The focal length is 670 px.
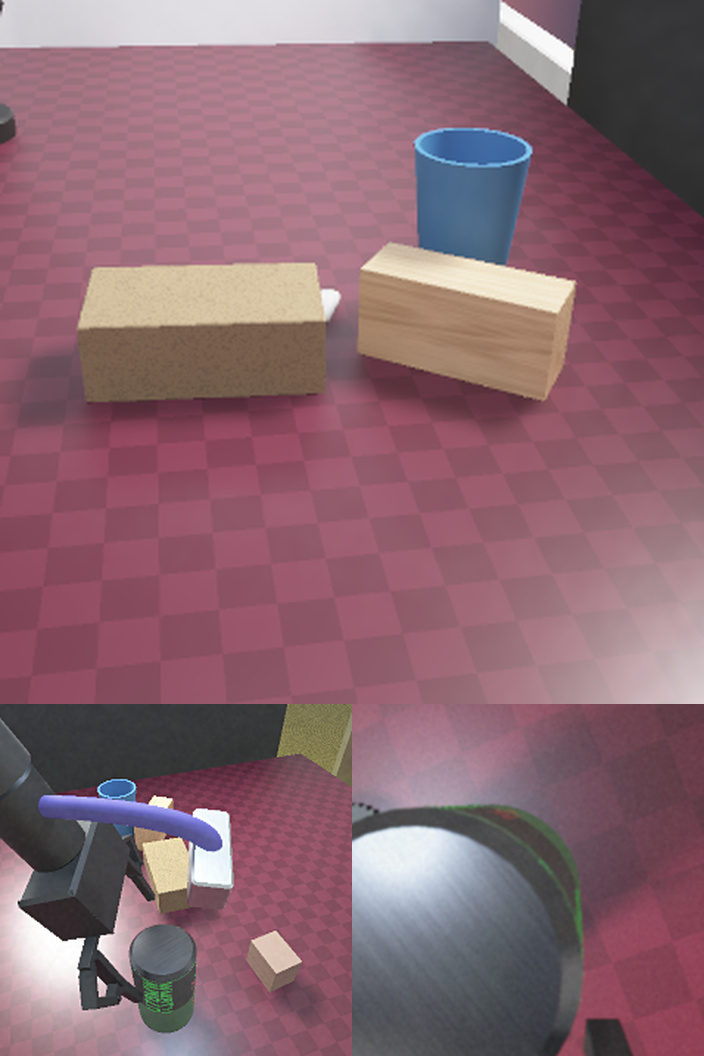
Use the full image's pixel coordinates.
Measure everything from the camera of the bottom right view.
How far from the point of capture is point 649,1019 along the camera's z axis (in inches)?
10.04

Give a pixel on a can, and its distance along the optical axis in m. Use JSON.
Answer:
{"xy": [432, 956], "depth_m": 0.132}

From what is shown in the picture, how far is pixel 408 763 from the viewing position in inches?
9.86

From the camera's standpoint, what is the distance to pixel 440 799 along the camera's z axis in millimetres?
251

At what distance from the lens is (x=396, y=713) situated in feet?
0.81

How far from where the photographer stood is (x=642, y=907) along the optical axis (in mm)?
250

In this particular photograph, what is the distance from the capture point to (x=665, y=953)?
0.826 ft
